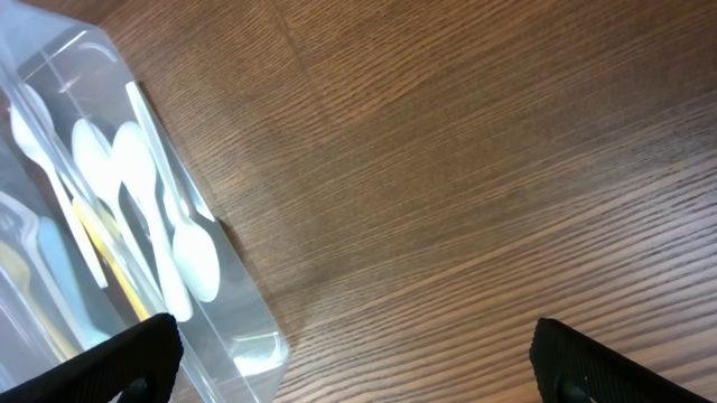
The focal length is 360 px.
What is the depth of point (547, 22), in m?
0.208
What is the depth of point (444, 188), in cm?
24.1
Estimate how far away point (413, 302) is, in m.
0.264
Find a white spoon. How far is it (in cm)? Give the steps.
Pixel: (132, 161)
Endpoints: (119, 127), (190, 316)
Apparent size = √((190 − 119)² + (316 − 127)²) = 202 px
Physical size ≈ 15.7 cm
Depth = focal length × physical size / apparent size = 360 × 15.7 / 202 = 28.0 cm
